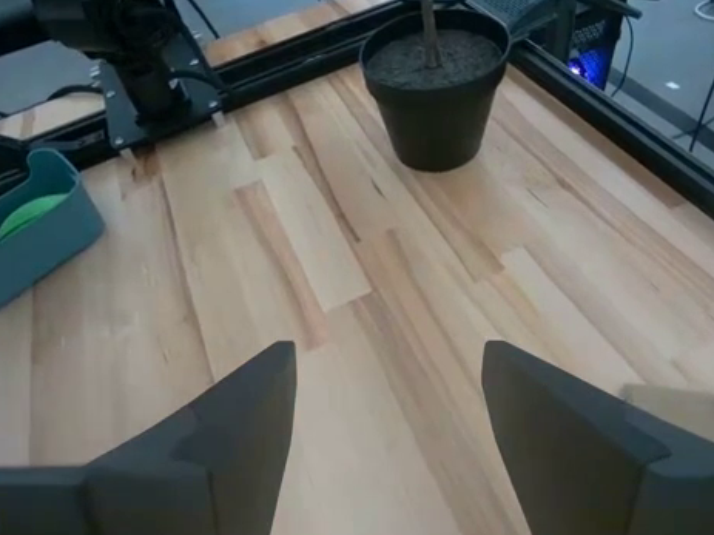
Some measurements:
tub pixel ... [6, 261]
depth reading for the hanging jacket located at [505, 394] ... not in view
